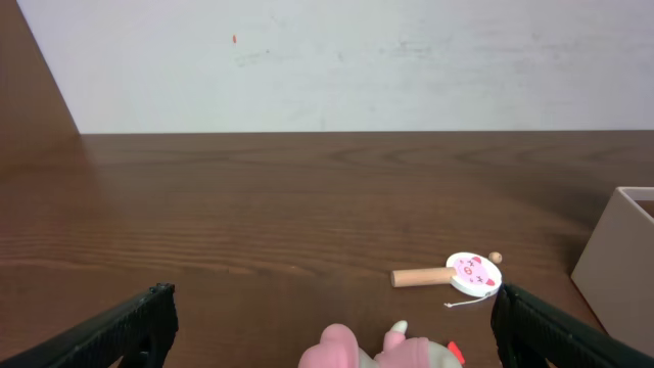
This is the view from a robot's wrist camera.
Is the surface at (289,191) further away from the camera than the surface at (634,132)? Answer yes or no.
no
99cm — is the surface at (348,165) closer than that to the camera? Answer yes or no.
yes
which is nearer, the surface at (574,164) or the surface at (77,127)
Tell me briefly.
Looks like the surface at (574,164).
